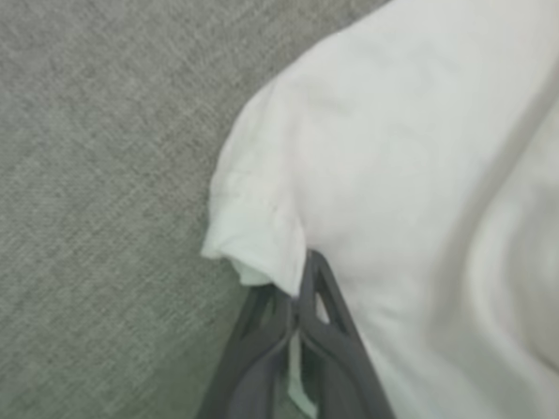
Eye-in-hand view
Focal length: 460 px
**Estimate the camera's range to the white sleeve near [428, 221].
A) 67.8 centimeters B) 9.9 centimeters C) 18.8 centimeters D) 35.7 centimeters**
B

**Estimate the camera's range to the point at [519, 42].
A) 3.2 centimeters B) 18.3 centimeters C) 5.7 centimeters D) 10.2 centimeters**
D

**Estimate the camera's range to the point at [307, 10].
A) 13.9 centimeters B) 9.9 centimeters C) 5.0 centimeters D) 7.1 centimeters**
B

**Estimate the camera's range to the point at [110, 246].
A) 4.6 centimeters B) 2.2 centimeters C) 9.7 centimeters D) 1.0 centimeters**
C

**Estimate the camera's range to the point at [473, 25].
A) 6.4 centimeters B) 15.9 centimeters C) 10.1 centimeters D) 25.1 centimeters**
C

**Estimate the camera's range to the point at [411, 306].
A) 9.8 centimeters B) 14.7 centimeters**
A

